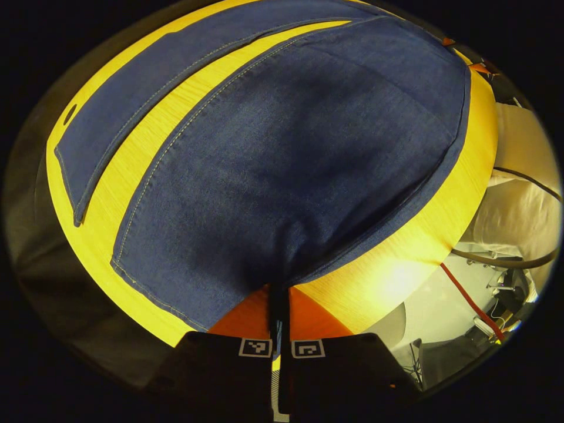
Question: How far does the camera sit from the jeans @ 288,158?
Answer: 12.6 cm

Question: Need the closer of point 403,127 and the yellow table @ 405,258 to the camera.
Answer: Point 403,127

Question: Between point 294,336 and point 163,304, which is at greater depth?
Answer: Point 163,304

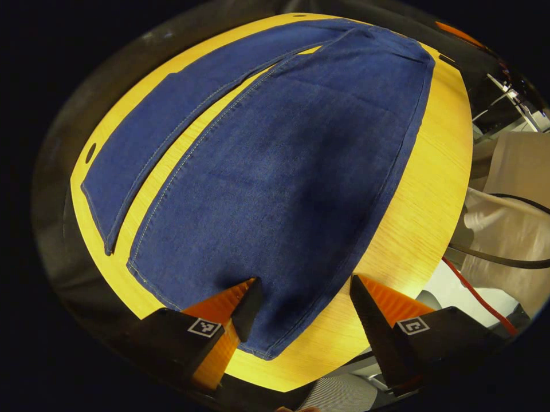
Question: How far does the camera sit from the yellow wooden table @ 429,182?
Answer: 13.2 cm

Question: Need the closer of point 234,337 and point 382,237 to the camera.
Answer: Point 234,337

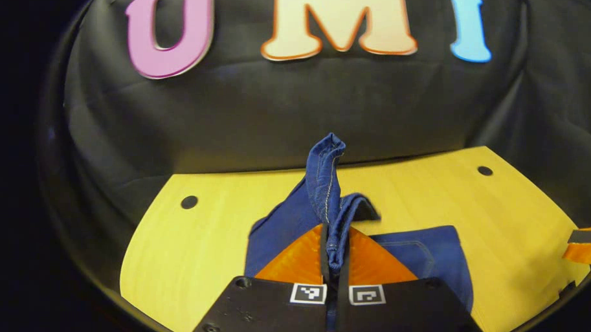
Question: How far does the camera sit from the jeans @ 327,191?
Answer: 16.1 cm

